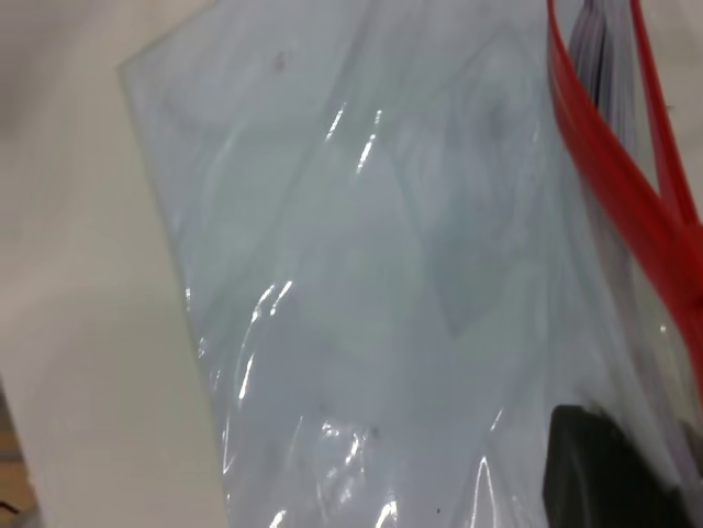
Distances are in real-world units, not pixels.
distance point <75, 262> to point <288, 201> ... 5.0 in
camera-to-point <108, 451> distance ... 11.9 in
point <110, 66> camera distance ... 13.9 in
